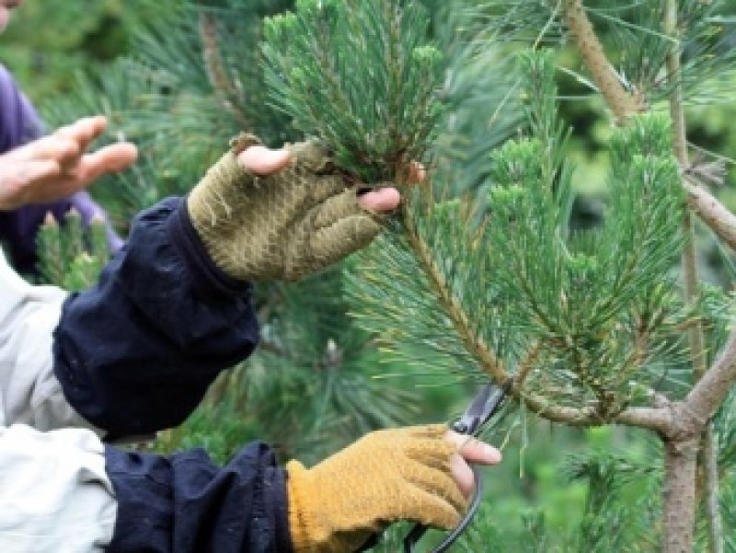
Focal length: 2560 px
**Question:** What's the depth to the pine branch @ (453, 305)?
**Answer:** 1.81 m

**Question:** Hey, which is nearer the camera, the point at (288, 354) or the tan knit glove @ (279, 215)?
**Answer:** The tan knit glove @ (279, 215)

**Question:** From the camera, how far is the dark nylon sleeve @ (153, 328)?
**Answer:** 2.06 m

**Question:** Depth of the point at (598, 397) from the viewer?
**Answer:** 1.80 m

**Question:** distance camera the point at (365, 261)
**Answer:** 1.86 m

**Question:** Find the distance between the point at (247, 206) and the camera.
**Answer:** 1.86 m

